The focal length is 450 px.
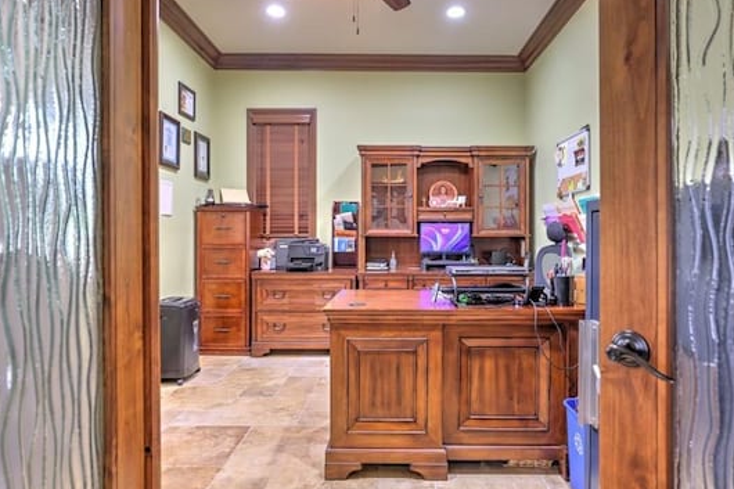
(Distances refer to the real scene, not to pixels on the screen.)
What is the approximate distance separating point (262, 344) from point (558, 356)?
3238mm

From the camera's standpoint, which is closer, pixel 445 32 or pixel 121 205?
pixel 121 205

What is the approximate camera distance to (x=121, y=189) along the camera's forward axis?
2.78ft

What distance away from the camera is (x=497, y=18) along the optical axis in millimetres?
4181

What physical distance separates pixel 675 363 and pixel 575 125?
3395 millimetres

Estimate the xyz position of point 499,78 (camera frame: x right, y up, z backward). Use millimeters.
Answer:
(1532, 1917, -5129)

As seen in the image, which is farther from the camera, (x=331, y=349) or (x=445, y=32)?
(x=445, y=32)

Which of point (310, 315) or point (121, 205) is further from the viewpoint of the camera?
point (310, 315)

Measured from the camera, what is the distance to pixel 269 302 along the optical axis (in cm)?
476

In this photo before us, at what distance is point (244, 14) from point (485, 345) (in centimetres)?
372

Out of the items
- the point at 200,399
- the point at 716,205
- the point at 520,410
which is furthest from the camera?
the point at 200,399

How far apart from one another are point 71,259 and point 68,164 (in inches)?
6.4

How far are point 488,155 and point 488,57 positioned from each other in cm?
120

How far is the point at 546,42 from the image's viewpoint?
433 cm

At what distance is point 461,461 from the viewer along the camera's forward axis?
2.44 meters

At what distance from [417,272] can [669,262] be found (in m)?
3.84

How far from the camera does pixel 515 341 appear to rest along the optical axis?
2.31 meters

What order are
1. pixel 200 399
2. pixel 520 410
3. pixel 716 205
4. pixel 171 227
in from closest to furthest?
pixel 716 205 → pixel 520 410 → pixel 200 399 → pixel 171 227

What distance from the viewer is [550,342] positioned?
2.30 metres

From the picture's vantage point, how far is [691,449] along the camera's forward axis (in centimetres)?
82

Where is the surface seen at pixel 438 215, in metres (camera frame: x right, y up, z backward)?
(0.78, 0.32, -4.86)

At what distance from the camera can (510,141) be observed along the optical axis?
5166mm

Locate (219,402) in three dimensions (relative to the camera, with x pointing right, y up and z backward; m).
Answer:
(-1.11, -1.19, -3.49)
